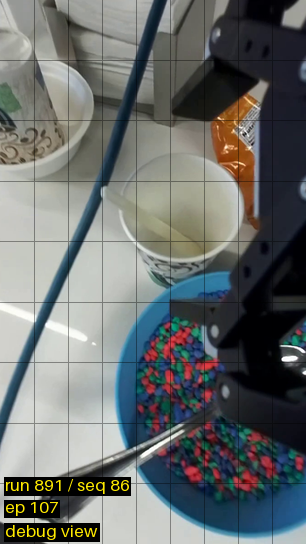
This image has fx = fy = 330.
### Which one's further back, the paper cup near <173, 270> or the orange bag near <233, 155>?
The orange bag lies farther out.

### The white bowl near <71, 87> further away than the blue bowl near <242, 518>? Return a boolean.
true

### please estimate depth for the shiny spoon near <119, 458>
I'd estimate 0.215 m.

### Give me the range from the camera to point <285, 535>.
Point <285, 535> sits about 0.258 m away.

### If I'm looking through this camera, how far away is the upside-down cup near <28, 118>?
It's 0.327 m away.

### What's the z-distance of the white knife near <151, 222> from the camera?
Estimated at 0.250 m.

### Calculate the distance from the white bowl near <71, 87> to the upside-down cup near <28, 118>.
Roughly 0.086 m in a straight line.

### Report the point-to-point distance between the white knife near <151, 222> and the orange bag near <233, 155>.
Around 0.144 m, point to point.

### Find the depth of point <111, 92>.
The depth is 0.409 m.

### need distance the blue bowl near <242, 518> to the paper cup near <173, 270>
Best guess: 0.169 m.

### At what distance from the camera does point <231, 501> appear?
0.230 m.

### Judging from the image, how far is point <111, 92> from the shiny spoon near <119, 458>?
Just about 0.393 m.

